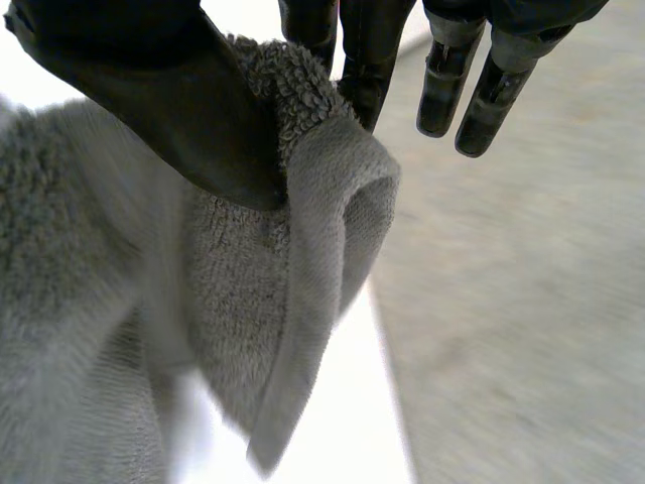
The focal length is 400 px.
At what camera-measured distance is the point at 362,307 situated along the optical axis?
2.032 feet

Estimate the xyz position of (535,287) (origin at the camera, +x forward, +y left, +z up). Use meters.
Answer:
(0.552, -0.303, -0.069)

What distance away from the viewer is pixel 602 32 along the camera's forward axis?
625mm

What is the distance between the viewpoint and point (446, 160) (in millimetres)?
692

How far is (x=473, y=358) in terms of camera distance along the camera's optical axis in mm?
564

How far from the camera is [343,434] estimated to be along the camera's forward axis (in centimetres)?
44.5

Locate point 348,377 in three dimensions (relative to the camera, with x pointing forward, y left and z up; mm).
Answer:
(499, -37, -175)

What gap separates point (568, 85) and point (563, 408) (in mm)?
485

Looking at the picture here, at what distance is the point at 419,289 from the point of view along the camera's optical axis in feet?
2.10

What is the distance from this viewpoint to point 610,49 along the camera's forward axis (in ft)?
2.00

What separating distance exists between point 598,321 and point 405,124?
18.14 inches

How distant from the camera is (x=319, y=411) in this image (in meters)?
0.43

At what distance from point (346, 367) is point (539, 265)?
30.9 centimetres

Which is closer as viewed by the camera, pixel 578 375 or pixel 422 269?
pixel 578 375

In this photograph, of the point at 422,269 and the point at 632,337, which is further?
the point at 422,269

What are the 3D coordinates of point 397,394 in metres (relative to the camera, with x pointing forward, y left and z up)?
(0.599, -0.119, -0.236)

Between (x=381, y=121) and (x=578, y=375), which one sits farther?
(x=381, y=121)

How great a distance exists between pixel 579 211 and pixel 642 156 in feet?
0.35

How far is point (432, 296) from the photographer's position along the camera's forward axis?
24.57 inches

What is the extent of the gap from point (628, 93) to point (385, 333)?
1.665 ft

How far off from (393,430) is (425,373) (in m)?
0.09
